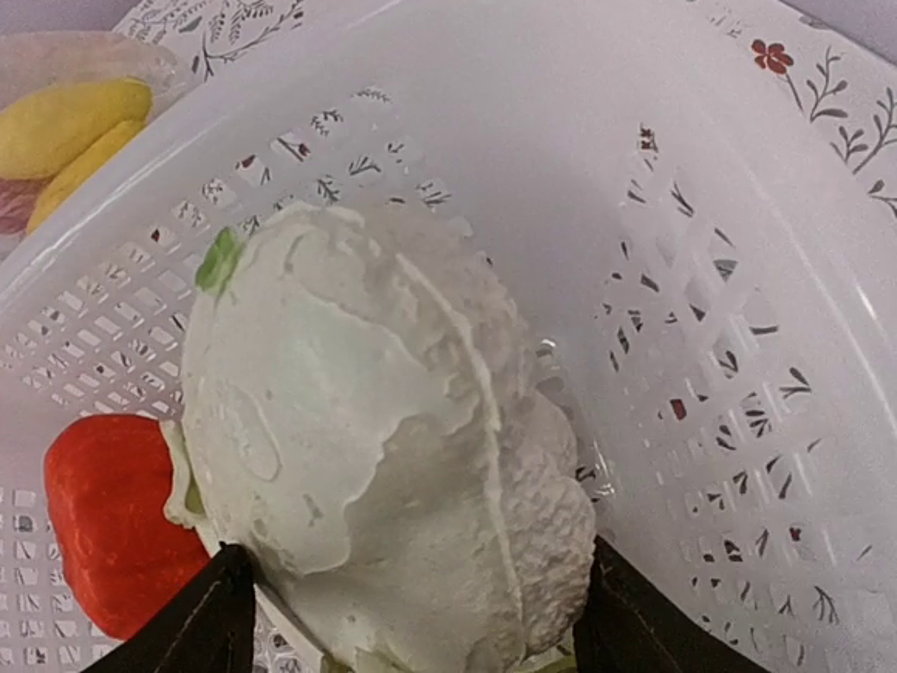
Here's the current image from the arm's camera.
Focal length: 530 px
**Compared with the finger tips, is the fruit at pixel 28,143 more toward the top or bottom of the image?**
top

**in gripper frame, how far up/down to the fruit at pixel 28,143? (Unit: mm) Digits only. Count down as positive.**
-64

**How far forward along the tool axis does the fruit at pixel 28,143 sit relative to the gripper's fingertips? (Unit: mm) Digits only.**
209

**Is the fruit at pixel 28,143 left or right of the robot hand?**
left

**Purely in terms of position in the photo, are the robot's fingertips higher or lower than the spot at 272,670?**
higher

